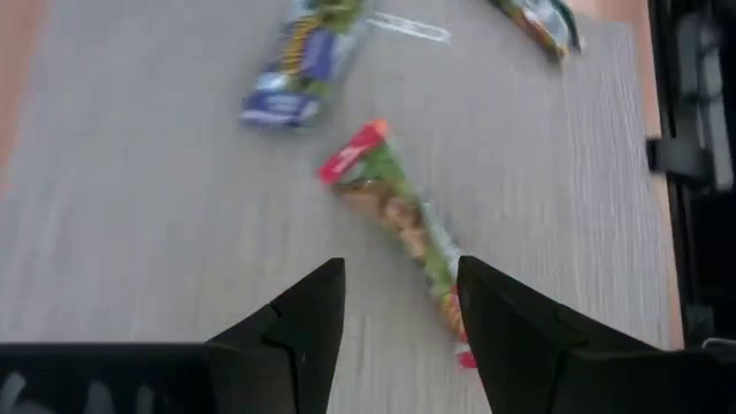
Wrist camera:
Teleop check — nudging the hand 1.8 inches forward, would it still be short of the red-and-green granola bar located at <398, 224>? (Y/N)
=> Y
